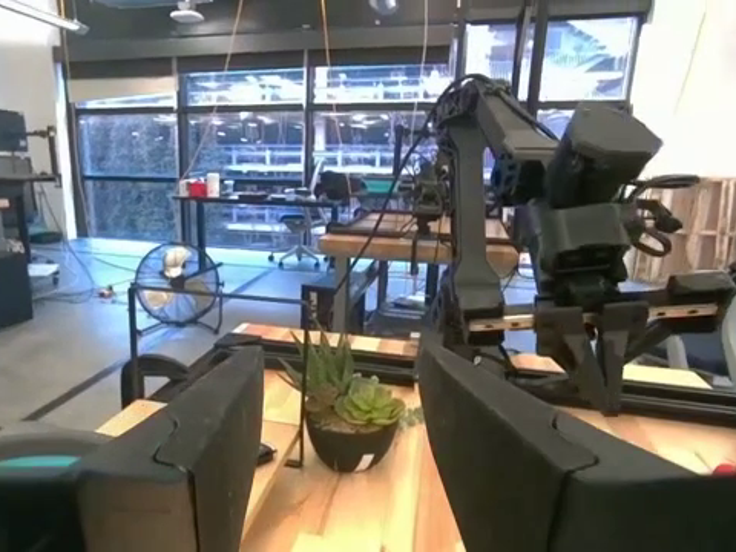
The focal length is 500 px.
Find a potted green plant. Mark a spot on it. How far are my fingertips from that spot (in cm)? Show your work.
Where the fingertips would meet: at (351, 367), depth ≈ 11.0 cm
Potted green plant: at (354, 413), depth ≈ 50.5 cm
Forward = object depth - fingertip depth = 50.5 - 11.0 = 39.5 cm
Right of the fingertips ≈ 4.1 cm
Down from the fingertips ≈ 11.6 cm
Total distance = √(forward² + right² + down²) = √(39.5² + 4.1² + 11.6²) = 41.4 cm
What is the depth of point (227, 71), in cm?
454.5
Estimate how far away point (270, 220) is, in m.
4.45
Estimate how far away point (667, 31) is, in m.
3.40
